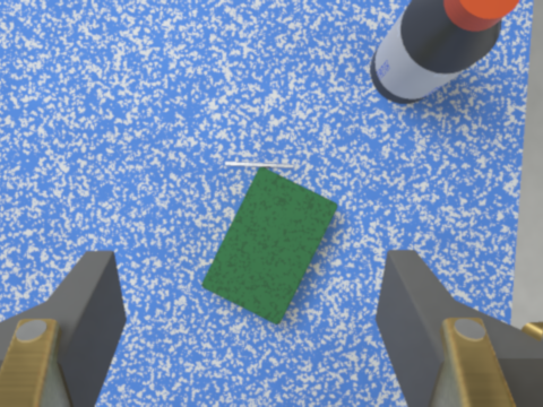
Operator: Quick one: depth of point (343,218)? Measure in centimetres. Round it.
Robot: 31
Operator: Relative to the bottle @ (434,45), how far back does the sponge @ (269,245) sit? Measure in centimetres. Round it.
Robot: 6
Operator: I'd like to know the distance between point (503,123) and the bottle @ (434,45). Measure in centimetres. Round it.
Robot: 12
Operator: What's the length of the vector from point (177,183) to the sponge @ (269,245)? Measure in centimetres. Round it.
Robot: 8
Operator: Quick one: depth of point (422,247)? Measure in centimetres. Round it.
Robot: 31
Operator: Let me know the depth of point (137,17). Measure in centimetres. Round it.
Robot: 31
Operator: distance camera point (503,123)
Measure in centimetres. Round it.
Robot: 31
